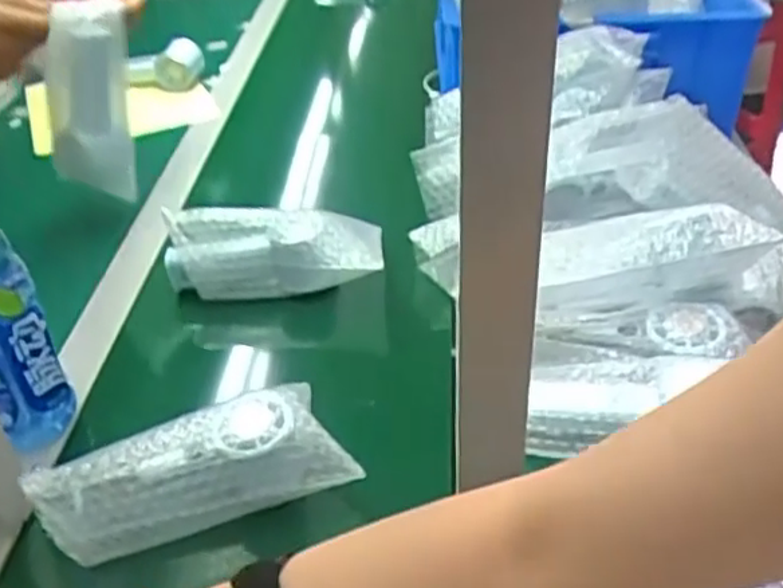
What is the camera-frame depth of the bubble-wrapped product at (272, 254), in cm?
73.9
